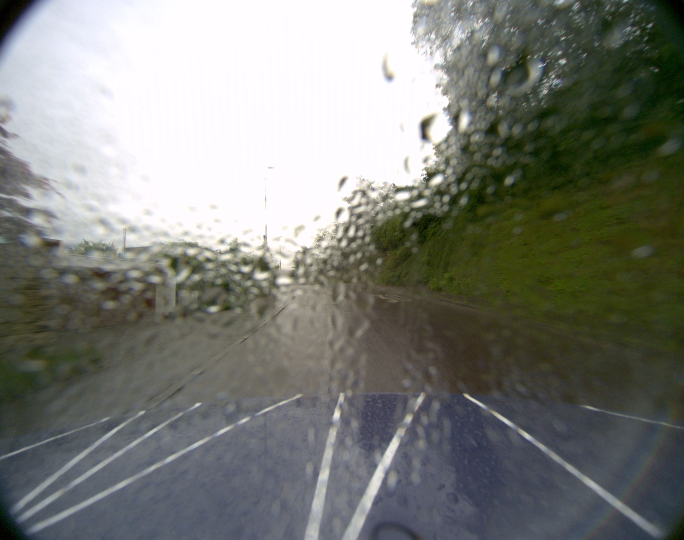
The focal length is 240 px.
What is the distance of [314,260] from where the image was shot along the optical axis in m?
70.7

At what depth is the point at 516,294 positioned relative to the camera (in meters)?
8.51

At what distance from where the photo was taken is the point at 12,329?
3222 millimetres

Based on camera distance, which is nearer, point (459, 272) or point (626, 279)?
point (626, 279)

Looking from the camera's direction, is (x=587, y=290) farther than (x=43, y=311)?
Yes

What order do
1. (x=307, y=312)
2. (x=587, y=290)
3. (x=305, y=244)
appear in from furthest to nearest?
(x=305, y=244) → (x=307, y=312) → (x=587, y=290)

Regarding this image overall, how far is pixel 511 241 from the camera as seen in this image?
33.9 ft

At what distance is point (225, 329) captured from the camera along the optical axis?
22.9 ft

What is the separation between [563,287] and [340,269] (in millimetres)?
40015

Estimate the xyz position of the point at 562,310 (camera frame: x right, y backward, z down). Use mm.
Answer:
(6283, -6892, 1092)

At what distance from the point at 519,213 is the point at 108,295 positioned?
18803mm

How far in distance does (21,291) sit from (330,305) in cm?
923

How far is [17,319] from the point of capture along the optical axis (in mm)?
3277

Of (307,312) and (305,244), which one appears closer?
(307,312)

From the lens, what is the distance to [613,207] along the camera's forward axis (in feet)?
23.2

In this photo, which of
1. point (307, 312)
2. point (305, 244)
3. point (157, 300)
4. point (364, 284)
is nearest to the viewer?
point (307, 312)

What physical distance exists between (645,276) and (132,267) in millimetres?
17906

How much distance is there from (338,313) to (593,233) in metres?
8.47

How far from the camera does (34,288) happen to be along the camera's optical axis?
3.43 m

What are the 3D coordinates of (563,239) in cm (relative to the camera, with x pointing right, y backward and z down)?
(754, -821, -113)

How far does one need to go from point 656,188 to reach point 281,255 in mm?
38275

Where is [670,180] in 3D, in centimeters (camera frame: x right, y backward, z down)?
(797, -585, -225)

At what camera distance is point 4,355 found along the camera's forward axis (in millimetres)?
3148
